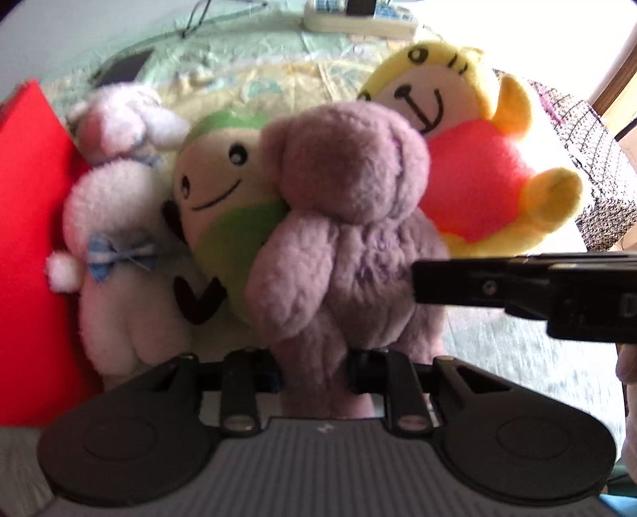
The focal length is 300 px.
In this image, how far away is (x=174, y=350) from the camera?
142 millimetres

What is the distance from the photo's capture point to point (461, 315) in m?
0.183

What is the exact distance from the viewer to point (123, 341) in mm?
128

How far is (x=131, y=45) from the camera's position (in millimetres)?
300

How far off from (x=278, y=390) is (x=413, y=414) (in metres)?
0.053

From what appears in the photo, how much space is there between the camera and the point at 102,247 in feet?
0.400

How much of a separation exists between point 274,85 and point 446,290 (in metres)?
0.262

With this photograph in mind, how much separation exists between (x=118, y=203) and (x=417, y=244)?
0.481 ft

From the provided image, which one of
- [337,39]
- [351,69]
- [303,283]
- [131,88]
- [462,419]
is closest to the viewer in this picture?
[462,419]

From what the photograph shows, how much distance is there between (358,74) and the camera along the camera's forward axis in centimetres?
27.6

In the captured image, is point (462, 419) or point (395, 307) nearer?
point (462, 419)

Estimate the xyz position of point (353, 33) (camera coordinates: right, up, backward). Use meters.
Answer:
(0.034, 0.316, -0.314)

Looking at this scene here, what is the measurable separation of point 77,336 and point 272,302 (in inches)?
5.81

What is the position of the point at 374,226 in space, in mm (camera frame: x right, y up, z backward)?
(17, 14, -111)

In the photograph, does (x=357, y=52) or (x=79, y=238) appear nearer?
(x=79, y=238)

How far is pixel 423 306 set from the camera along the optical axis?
118mm

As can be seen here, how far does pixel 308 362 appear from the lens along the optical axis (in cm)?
10.1

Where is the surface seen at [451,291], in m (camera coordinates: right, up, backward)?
(0.044, -0.010, -0.100)

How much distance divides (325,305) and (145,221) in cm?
10.7

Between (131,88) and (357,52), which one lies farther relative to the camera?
(357,52)

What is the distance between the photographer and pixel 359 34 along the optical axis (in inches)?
12.39

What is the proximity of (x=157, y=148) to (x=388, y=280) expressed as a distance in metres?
0.171

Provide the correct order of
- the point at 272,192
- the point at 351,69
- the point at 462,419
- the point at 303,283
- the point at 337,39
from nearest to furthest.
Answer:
1. the point at 462,419
2. the point at 303,283
3. the point at 272,192
4. the point at 351,69
5. the point at 337,39
